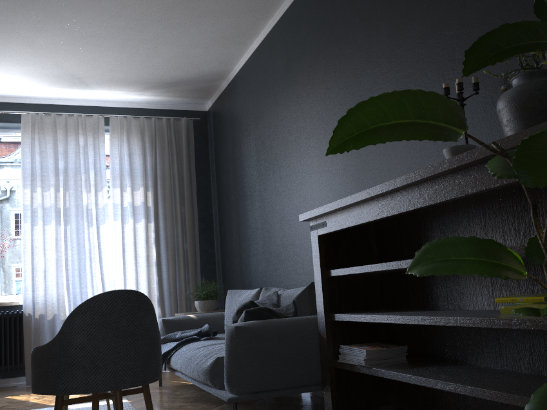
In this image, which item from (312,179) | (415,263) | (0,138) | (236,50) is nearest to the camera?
(415,263)

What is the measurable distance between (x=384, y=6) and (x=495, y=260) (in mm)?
2532

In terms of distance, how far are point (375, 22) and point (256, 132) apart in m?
2.07

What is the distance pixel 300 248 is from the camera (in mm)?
4346

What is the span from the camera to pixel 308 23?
13.7 feet

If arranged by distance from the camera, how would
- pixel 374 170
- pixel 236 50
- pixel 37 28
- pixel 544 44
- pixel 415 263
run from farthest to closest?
1. pixel 236 50
2. pixel 37 28
3. pixel 374 170
4. pixel 544 44
5. pixel 415 263

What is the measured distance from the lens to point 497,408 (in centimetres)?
240

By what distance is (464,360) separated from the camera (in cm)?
258

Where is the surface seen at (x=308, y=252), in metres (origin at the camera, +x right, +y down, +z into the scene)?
(0.26, 0.35, 4.22)

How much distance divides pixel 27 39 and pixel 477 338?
13.9 ft

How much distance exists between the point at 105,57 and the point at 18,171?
1790 millimetres

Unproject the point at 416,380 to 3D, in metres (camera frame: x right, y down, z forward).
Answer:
(0.58, 0.72, 2.33)

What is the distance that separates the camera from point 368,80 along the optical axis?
11.2 ft

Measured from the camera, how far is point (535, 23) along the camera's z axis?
111 cm

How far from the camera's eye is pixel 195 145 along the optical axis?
22.0 feet

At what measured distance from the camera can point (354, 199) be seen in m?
2.63

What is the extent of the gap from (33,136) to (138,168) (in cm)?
112

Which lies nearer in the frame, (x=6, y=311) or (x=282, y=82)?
(x=282, y=82)

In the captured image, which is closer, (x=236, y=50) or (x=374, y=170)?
(x=374, y=170)

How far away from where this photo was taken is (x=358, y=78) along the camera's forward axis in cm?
352

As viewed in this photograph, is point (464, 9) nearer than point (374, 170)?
Yes

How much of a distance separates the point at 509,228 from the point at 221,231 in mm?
4280

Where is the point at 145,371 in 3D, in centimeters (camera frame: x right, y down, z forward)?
(-61, 79, 268)
